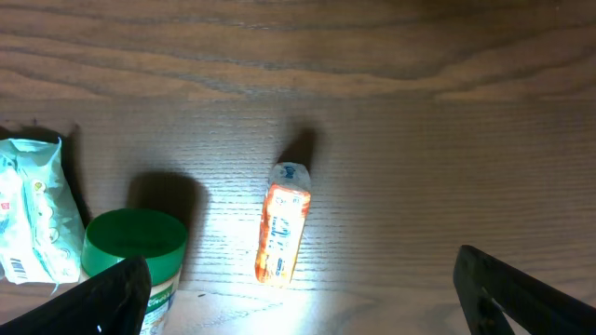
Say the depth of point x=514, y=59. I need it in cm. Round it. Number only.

21

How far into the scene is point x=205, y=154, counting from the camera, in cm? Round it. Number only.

23

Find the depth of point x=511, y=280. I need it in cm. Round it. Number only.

7

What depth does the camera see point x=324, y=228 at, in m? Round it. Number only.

0.25

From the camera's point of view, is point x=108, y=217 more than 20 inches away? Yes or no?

no

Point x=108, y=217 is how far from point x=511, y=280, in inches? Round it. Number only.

9

